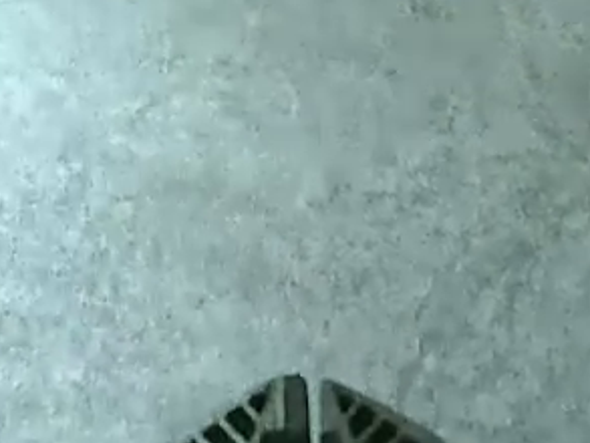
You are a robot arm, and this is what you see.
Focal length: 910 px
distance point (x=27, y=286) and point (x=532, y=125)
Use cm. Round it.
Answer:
20 centimetres
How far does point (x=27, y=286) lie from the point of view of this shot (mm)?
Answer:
337 millimetres
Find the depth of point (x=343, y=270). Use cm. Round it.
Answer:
32 centimetres
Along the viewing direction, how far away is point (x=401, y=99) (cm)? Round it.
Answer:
36 centimetres
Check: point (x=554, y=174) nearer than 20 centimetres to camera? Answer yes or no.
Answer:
No
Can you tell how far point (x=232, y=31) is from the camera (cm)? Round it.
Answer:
40 centimetres
